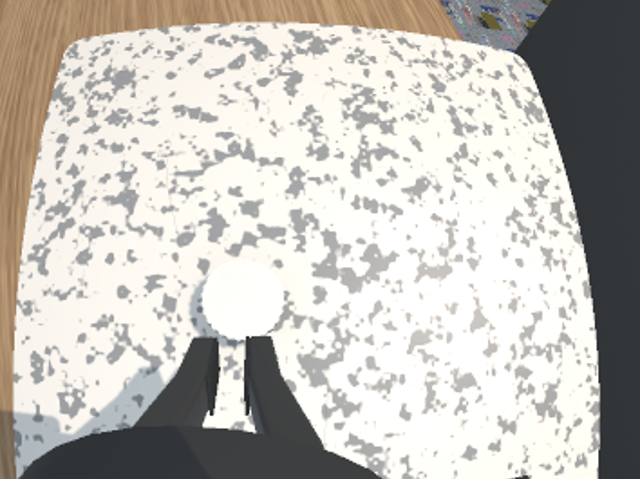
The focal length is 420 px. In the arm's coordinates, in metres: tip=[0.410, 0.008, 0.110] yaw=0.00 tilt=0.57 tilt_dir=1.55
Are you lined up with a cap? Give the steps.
Cap: pixel (243, 300)
Spot straight below the gripper: (239, 359)
Gap right in the picture: about 0.002 m
Gap up in the picture: about 0.027 m
Picture right, in the arm's axes = (cos(yaw), sin(yaw)) = (cos(0.00), sin(0.00)) = (1.000, 0.000)
Picture up, in the arm's axes = (-sin(yaw), cos(yaw)) = (0.000, 1.000)
Move = gap right * picture right + gap up * picture up = 0.002 * (1.000, 0.000) + 0.027 * (0.000, 1.000) = (0.002, 0.027) m
Target = tip + move = (0.410, 0.008) + (0.002, 0.027) = (0.412, 0.035) m
Length of the move = sqrt(0.002^2 + 0.027^2) = 0.027 m
Lined up (within 0.02 m)? 0.027 >= 0.02, so no
